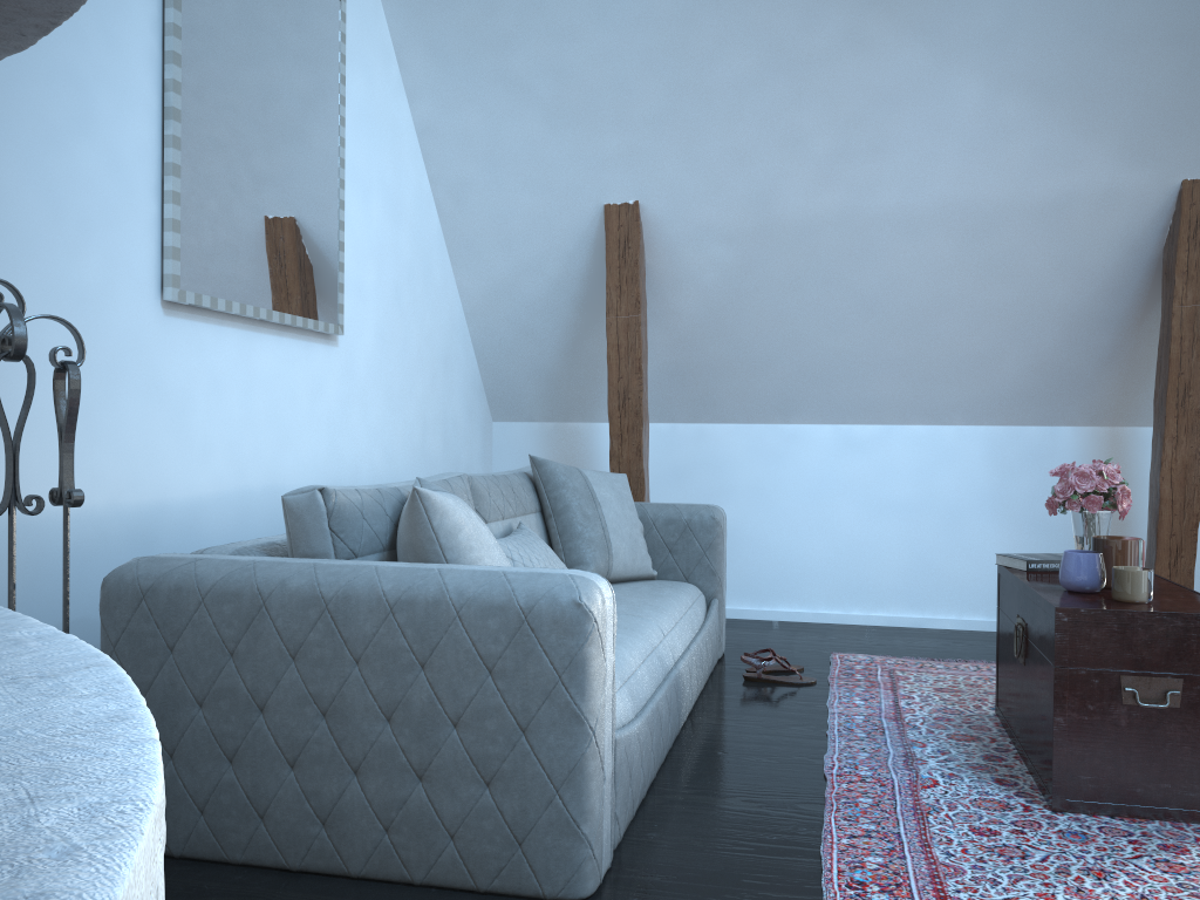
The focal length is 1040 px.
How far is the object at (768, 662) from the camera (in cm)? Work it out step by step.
Opposite edges: (748, 665), (802, 666)
Real size: about 20.7 cm
Size in pixels = sqrt((802 - 748)^2 + (666 - 665)^2) = 54 px
Depth = focal length * real size / size in pixels = 1040 * 20.7 / 54 = 398.7 cm
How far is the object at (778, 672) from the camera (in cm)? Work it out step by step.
Opposite edges: (743, 673), (816, 680)
Real size: about 26.7 cm
Size in pixels = sqrt((816 - 743)^2 + (680 - 673)^2) = 73 px
Depth = focal length * real size / size in pixels = 1040 * 26.7 / 73 = 380.4 cm
